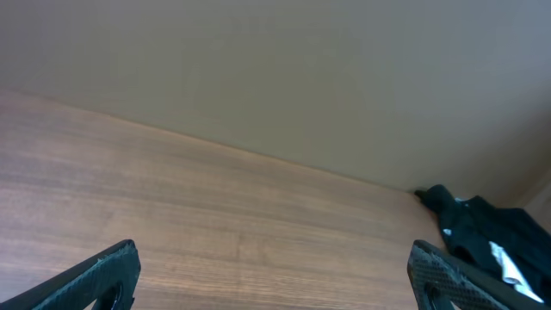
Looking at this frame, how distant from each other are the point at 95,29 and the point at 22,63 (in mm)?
149

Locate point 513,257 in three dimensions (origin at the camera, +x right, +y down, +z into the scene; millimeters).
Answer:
(448, 191, 521)

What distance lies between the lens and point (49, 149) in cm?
41.1

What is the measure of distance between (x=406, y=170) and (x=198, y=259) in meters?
0.611

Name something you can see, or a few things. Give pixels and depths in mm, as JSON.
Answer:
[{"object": "black garment", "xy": [491, 245], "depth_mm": 563}]

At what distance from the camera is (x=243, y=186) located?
510 millimetres

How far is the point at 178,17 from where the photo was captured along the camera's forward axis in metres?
0.492

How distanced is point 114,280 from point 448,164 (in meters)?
0.848

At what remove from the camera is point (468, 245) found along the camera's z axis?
21.45 inches

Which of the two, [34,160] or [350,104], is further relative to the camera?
[350,104]

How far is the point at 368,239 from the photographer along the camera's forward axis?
0.500 metres

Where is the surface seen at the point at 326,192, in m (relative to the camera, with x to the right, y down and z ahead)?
(0.110, 0.080, 0.608)

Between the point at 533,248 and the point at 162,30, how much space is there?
846 mm

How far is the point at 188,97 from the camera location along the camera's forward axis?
56.9 cm

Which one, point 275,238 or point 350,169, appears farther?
point 350,169

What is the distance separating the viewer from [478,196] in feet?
2.484

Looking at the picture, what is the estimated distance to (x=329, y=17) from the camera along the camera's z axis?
52.3 cm
